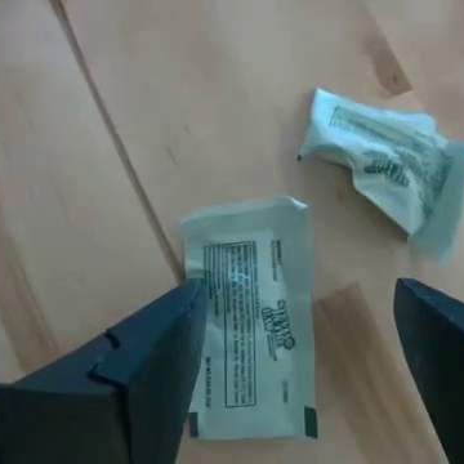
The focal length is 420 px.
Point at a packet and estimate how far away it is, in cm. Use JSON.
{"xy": [249, 239], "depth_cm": 10.9}
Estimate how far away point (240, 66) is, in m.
0.122
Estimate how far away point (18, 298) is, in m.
0.106
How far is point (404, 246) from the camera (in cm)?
11.8
